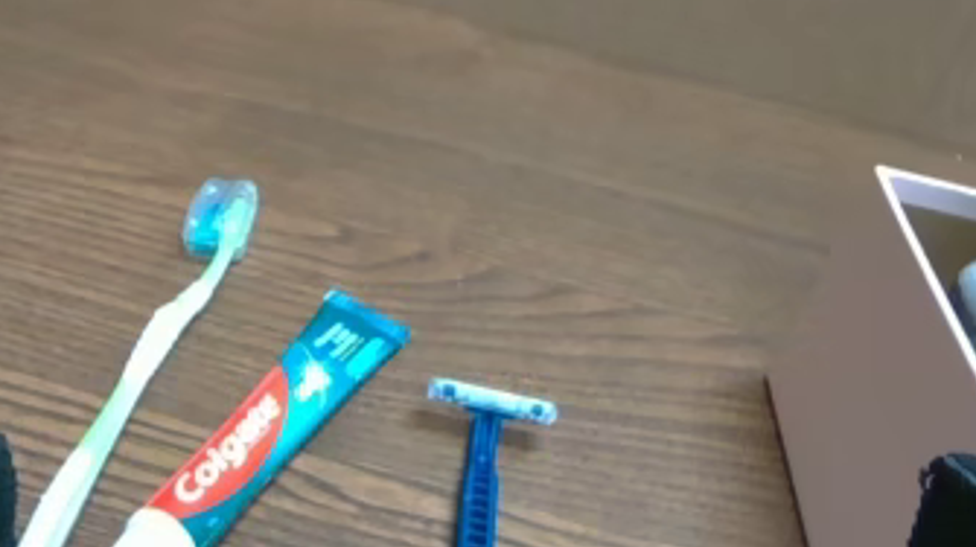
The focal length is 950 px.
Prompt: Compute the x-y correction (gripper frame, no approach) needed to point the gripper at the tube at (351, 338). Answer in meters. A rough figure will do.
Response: 0.04 meters left / 0.14 meters down

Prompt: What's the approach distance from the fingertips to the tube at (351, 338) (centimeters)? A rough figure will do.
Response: 20 centimeters

